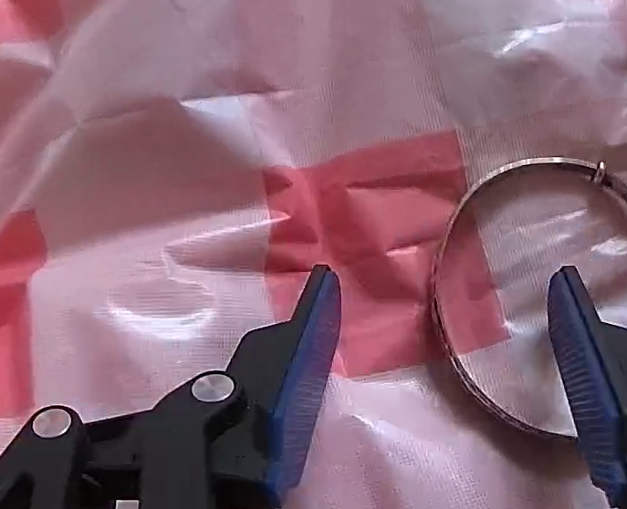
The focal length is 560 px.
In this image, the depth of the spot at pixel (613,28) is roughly 13 centimeters.
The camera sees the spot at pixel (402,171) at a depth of 13 centimeters.
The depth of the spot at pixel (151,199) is 13 centimeters.
